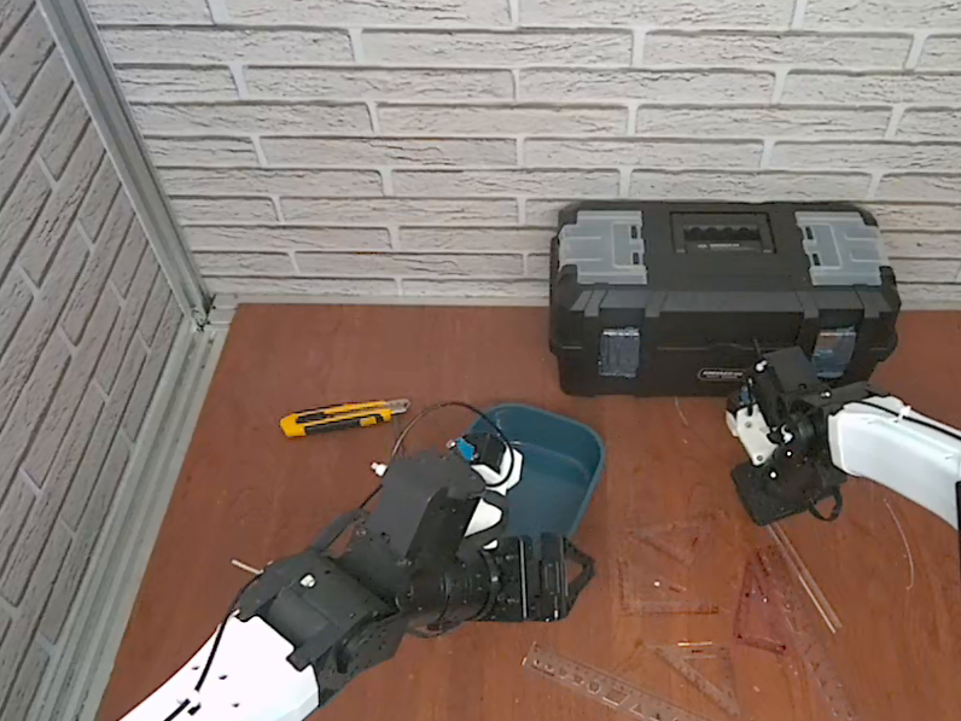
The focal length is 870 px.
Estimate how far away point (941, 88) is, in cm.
101.7
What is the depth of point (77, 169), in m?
0.978
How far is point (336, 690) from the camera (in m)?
0.542
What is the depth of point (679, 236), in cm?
106.2
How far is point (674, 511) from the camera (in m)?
1.025
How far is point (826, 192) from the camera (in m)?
1.125
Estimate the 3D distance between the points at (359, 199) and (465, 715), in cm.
65.7
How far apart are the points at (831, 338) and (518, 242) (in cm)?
43.2
